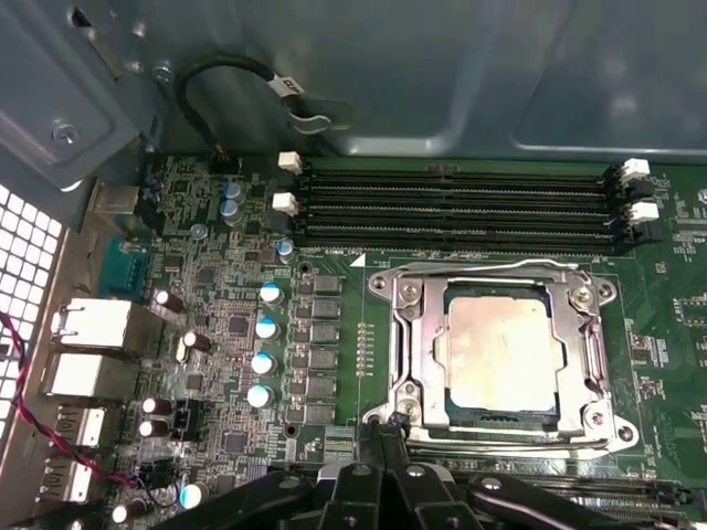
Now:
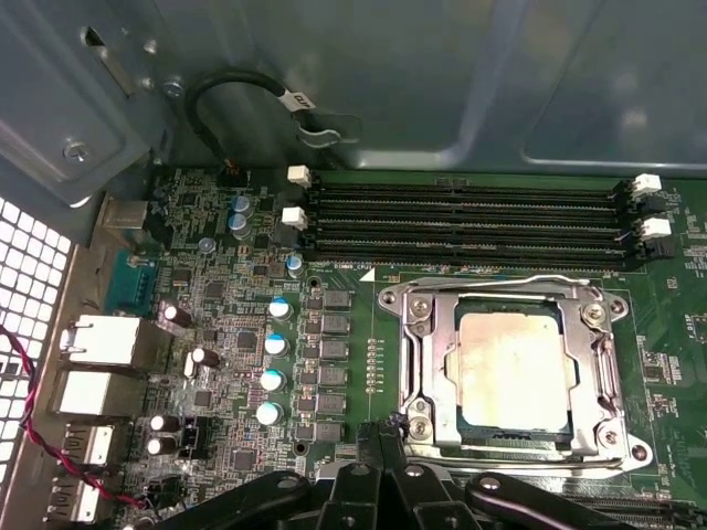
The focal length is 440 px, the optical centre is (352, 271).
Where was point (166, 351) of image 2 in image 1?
[158, 335]
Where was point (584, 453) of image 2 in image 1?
[571, 434]
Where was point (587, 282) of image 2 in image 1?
[576, 266]
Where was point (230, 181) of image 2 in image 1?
[222, 168]
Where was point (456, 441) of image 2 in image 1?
[444, 423]
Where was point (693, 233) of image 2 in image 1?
[682, 218]
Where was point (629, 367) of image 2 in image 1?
[616, 349]
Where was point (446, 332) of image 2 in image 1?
[435, 316]
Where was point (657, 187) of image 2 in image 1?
[646, 171]
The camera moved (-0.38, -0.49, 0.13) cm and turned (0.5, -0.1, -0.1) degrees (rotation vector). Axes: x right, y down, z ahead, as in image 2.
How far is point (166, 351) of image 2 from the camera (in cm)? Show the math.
Match in image 1: (158, 335)
Lens distortion: small
Corrected for the turn = (158, 335) rotated by (-0.5, 0.1, 0.1) degrees = (159, 339)
Disparity in y = 339 - 351 = -12 px
Pixels from centre = 339 - 271 = 68 px
Depth = (focal length · move down - pixels from centre · move ahead) / disparity = (440 · (-0.49) - 68 · 0.13) / (-12) = (-215.6 - 8.84) / (-12) = -224.44 / (-12) = 18.7 cm
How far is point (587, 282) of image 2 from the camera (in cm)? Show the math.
Match in image 1: (576, 266)
Lens distortion: small
Corrected for the turn = (576, 266) rotated by (-0.5, 0.1, 0.1) degrees = (577, 270)
Disparity in y = 270 - 282 = -12 px
Pixels from centre = 270 - 271 = -1 px
Depth = (focal length · move down - pixels from centre · move ahead) / disparity = (440 · (-0.49) - (-1) · 0.13) / (-12) = (-215.6 - (-0.13)) / (-12) = -215.47 / (-12) = 18.0 cm
